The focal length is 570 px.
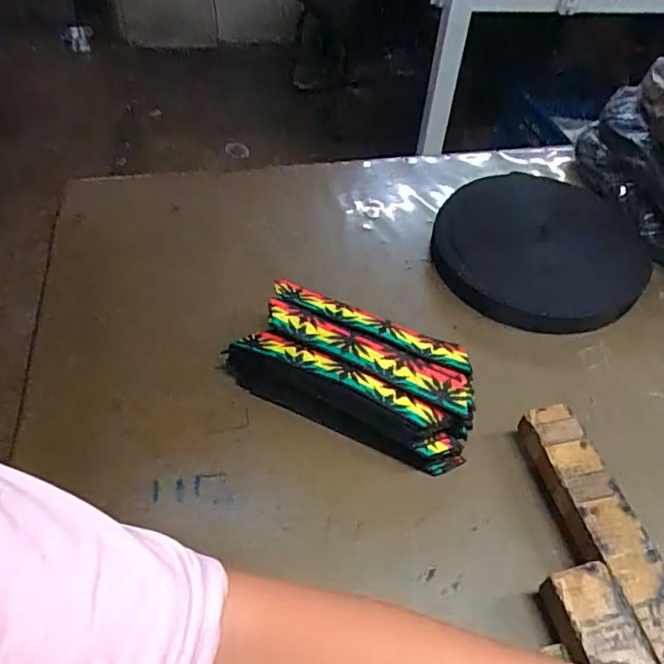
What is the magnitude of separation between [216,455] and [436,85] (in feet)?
3.896

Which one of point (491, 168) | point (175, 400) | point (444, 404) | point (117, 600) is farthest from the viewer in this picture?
point (491, 168)

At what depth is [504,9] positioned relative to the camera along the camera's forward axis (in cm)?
132.4

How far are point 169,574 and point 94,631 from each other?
0.034 metres

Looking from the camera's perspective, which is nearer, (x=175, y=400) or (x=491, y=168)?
(x=175, y=400)

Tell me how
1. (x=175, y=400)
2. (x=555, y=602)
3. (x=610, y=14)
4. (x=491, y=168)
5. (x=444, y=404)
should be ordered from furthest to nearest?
(x=610, y=14), (x=491, y=168), (x=175, y=400), (x=444, y=404), (x=555, y=602)

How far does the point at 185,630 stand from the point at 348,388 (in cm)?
22.3

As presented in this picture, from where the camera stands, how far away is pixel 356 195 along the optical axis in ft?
2.408

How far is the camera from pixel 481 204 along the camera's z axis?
63.2 centimetres

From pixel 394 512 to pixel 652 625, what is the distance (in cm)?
16.6

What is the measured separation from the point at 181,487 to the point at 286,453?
8.1cm

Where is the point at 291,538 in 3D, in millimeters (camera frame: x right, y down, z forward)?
(-28, 145, 402)

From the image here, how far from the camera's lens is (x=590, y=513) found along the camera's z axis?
37.7cm

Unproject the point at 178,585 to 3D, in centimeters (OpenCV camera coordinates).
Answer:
(-6.2, 10.2, 23.1)

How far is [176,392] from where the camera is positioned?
48.5 cm

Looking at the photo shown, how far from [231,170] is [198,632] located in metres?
0.616

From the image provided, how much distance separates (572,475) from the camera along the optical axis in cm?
39.8

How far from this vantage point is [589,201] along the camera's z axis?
2.145ft

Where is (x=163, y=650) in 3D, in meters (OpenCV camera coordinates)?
(-0.063, 0.120, 0.216)

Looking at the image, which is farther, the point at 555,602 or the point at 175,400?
the point at 175,400

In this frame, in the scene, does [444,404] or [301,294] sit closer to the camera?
[444,404]

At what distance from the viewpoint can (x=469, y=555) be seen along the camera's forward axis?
0.397m

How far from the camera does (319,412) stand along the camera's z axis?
0.455m
